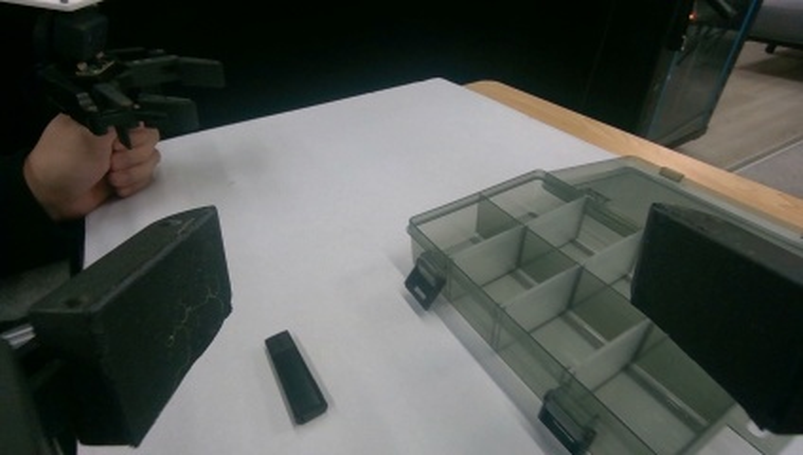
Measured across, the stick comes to 0.016 m.
